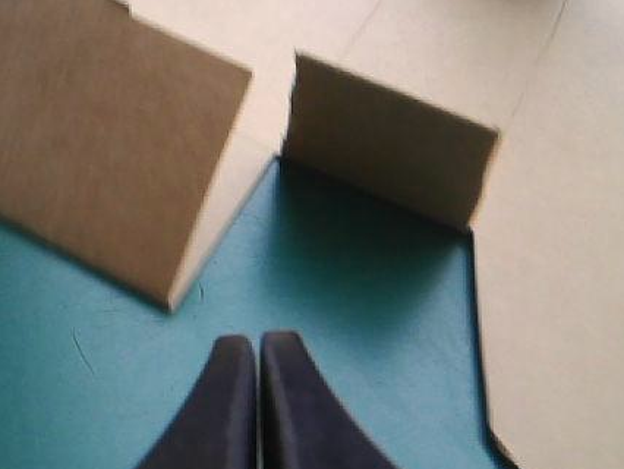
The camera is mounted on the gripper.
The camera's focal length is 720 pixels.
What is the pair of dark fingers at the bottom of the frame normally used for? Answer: They're gripper fingers, used to grasp and move objects.
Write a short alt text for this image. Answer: A wrist camera view of dark gripper fingers above a teal surface with brown cardboard-like flaps standing on it and pale flooring behind.
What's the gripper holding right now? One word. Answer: Nothing
Camera distance of the spot at (x=365, y=139) (centimetres)? Answer in a sentence. Answer: The z-distance from the camera to the spot at (x=365, y=139) is 32.5 centimeters.
Compare the depth of the spot at (x=169, y=164) and the spot at (x=604, y=188). Which is farther? Answer in a sentence. Answer: Looking at the spot at (x=169, y=164) and the spot at (x=604, y=188), the one further back is the spot at (x=604, y=188).
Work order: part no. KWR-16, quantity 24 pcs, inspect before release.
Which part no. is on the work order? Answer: The part no. on the work order is KWR-16.
Say whether the point seen at (x=37, y=161) sits closer to the lens than the spot at (x=482, y=16) does. Reply YES or NO. Answer: YES
